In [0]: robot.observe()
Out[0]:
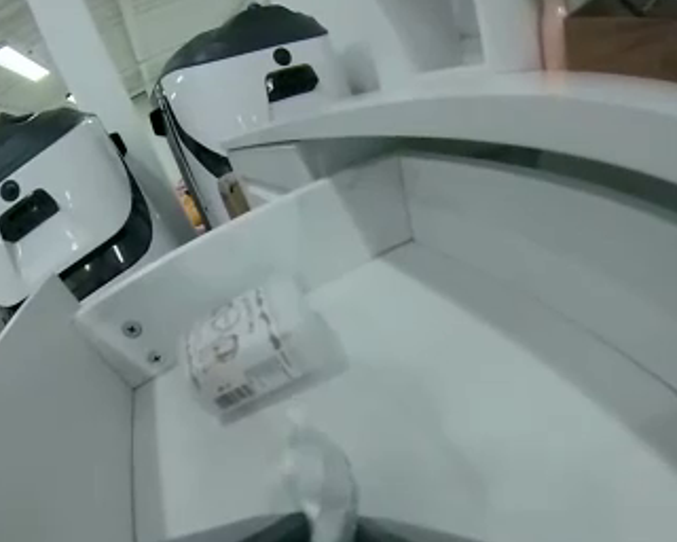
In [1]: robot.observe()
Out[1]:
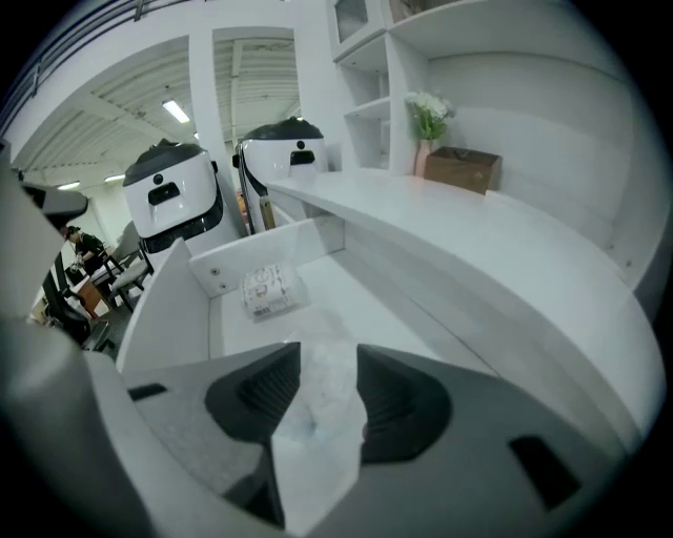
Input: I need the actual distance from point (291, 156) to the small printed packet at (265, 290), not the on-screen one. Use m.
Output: Roughly 0.909 metres
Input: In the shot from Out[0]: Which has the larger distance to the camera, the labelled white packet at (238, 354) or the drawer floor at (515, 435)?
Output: The labelled white packet
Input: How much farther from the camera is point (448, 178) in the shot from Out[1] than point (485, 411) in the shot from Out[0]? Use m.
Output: 0.202 metres
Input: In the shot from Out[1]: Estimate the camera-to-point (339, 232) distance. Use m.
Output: Roughly 0.311 metres
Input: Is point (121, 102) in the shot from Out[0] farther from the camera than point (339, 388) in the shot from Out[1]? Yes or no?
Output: Yes
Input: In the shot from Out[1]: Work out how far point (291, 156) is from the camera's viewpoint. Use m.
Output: Roughly 0.790 metres
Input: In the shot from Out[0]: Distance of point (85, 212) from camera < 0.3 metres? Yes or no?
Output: No
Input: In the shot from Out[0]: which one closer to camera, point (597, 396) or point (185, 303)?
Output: Point (597, 396)
